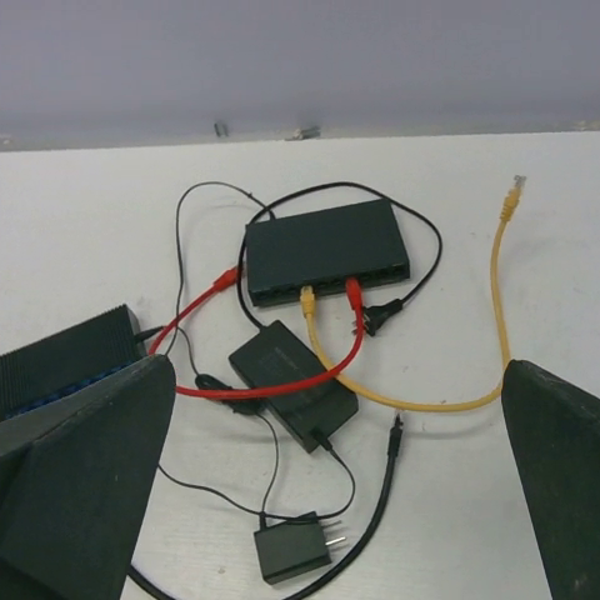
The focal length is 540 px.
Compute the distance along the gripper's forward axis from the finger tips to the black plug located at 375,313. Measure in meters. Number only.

0.234

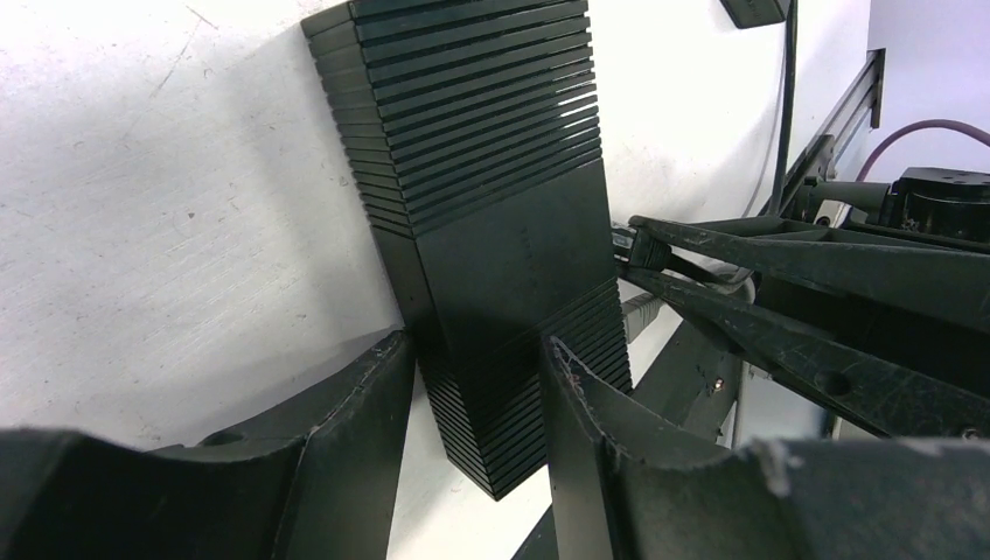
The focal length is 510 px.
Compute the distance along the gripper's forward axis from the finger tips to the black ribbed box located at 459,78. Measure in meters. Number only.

0.027

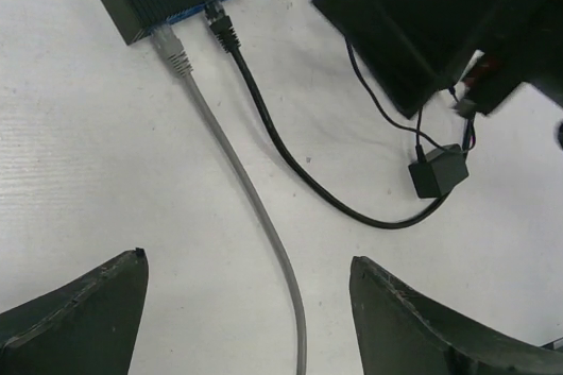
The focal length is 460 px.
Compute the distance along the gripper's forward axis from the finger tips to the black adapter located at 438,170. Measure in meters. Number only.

0.208

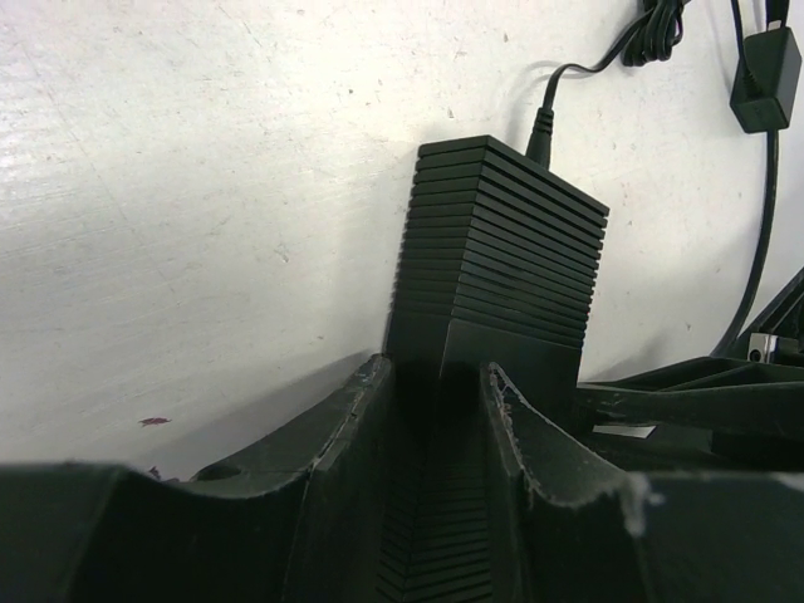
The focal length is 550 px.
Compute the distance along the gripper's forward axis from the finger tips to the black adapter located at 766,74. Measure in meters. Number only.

0.238

